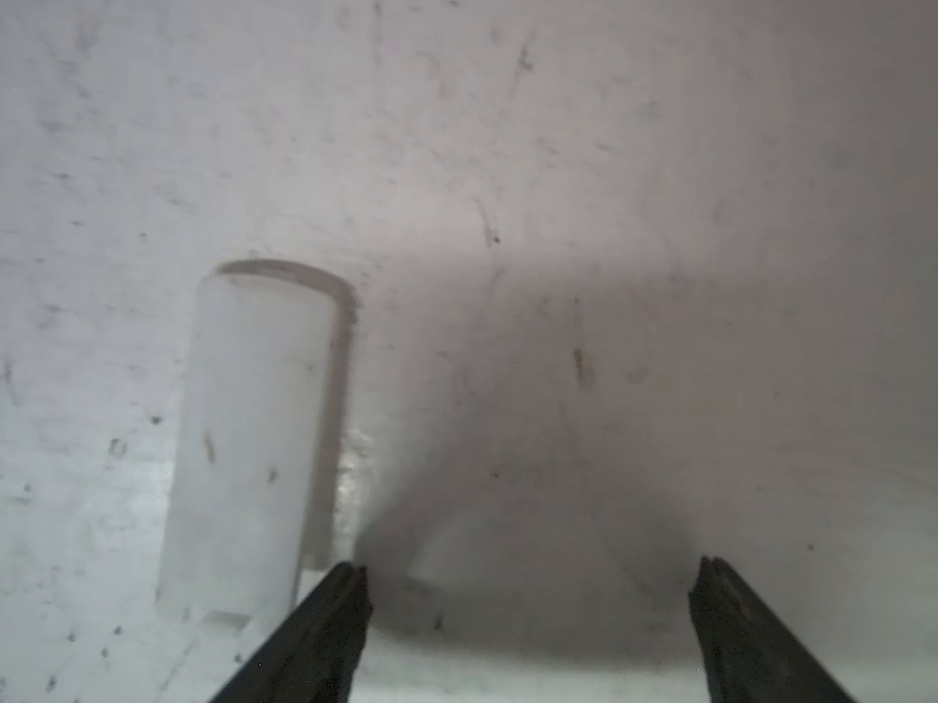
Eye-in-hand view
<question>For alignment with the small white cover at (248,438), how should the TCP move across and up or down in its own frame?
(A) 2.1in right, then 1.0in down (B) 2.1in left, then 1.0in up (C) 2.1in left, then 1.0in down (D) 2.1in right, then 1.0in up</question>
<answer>B</answer>
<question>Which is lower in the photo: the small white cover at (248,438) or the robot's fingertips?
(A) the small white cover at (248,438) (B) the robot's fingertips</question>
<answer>B</answer>
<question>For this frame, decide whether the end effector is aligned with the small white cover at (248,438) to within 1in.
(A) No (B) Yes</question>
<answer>A</answer>
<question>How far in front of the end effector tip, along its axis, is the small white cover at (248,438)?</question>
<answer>0.4in</answer>
